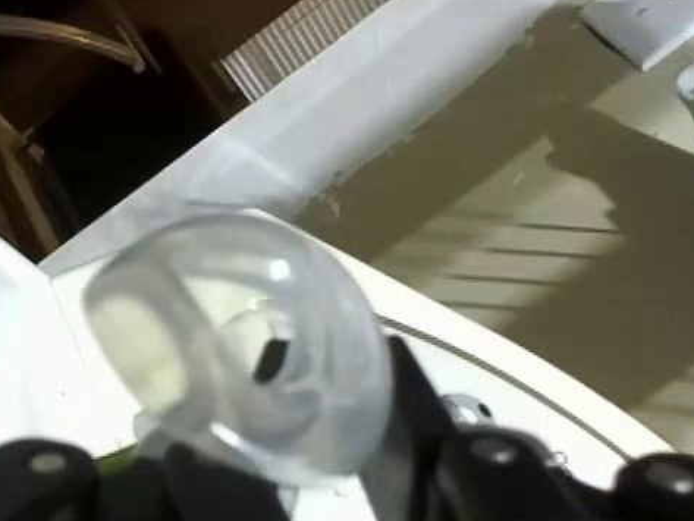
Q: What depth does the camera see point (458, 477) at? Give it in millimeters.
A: Depth: 126 mm.
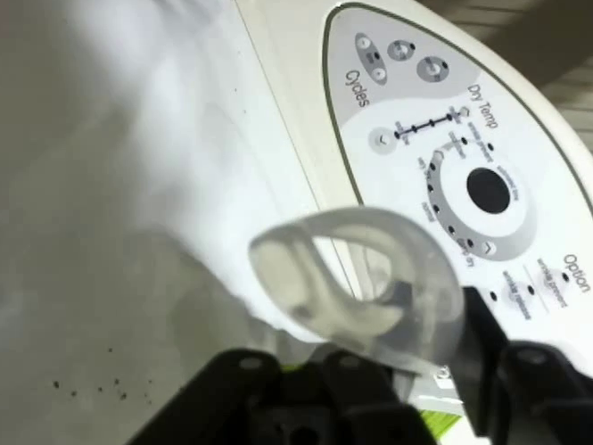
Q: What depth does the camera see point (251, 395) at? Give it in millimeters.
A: Depth: 113 mm.
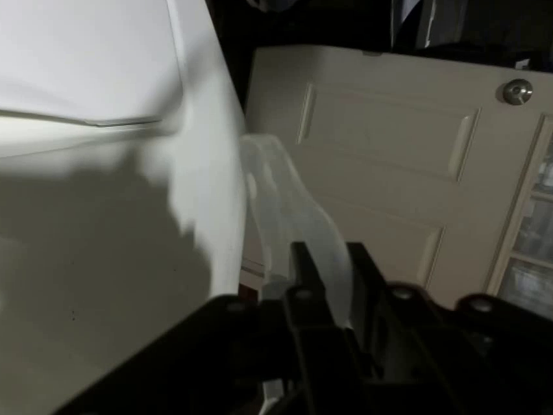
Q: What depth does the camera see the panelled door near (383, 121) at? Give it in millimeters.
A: Depth: 1505 mm.
